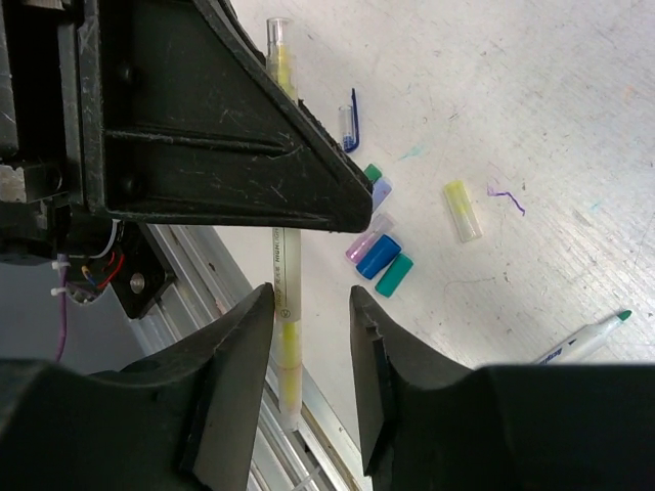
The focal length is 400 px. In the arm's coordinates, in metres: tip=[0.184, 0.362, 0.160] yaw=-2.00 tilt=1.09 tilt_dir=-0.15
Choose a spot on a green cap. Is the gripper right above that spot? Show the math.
Green cap: at (401, 265)
Where the gripper would land: (310, 296)
Error right in the image: about -0.007 m (measured parallel to the ground, though from here the point appears right of the landing spot)
Error up in the image: about 0.024 m
Image right, in the arm's axes = (cos(yaw), sin(yaw)) = (cos(-2.00), sin(-2.00)) = (-0.416, -0.909)
Image up, in the arm's axes = (-sin(yaw), cos(yaw)) = (0.909, -0.416)
Move = error right * image right + error up * image up = -0.007 * (-0.416, -0.909) + 0.024 * (0.909, -0.416) = (0.025, -0.004) m
New position = tip + move = (0.184, 0.362) + (0.025, -0.004) = (0.209, 0.358) m
Distance to move = sqrt(0.025^2 + (-0.004)^2) = 0.025 m
Lined up (within 0.02 m)? 0.025 >= 0.02, so no
